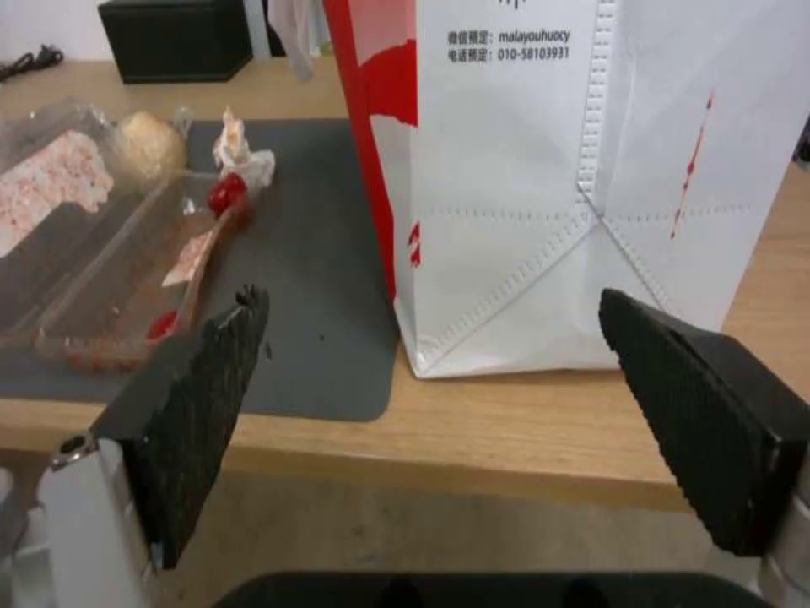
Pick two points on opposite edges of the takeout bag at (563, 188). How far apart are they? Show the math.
True span ≈ 23.6 cm
Endpoints: (367, 188), (777, 188)
Span in pixels = 777 - 367 = 410 px
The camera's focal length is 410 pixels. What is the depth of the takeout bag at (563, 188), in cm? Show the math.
Depth = focal length * true span / span in pixels = 410 * 23.6 / 410 = 23.6 cm
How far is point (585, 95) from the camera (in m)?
0.206
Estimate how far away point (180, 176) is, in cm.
43.1
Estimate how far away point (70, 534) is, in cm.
6.1
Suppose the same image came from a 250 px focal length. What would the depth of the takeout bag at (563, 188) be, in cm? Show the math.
Depth = focal length * true span / span in pixels = 250 * 23.6 / 410 = 14.4 cm
